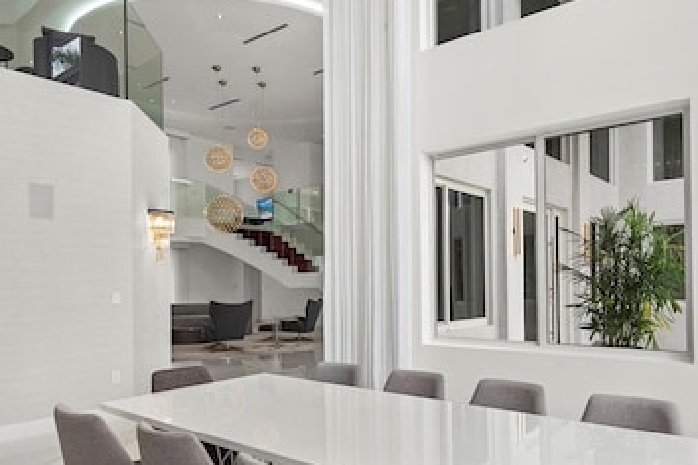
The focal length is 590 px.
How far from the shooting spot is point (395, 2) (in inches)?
194

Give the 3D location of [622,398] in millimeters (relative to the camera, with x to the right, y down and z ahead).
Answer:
(1249, 765, 2620)

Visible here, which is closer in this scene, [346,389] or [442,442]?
[442,442]

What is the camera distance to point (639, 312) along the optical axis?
147 inches

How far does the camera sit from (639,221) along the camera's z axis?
381 centimetres

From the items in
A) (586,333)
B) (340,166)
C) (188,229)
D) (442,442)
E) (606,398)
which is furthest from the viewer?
(188,229)

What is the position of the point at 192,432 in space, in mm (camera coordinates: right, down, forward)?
(-627, 808, 2327)

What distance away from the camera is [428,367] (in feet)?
14.9

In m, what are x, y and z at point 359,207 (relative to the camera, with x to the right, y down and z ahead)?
(0.10, -0.19, 5.05)

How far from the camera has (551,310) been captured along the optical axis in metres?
4.13

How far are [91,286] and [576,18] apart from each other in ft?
16.5

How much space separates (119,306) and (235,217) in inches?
210

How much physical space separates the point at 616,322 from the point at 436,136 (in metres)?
1.92

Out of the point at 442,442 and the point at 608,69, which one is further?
the point at 608,69

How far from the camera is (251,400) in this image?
9.67ft

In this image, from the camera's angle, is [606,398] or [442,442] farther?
[606,398]

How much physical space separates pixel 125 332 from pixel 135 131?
227 centimetres

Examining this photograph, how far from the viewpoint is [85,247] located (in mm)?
6088

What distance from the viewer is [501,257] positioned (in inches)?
184

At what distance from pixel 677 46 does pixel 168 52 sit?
844 centimetres

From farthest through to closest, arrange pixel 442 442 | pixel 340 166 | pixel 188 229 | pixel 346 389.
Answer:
1. pixel 188 229
2. pixel 340 166
3. pixel 346 389
4. pixel 442 442

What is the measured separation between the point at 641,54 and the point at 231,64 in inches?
324

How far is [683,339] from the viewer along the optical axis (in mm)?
3492
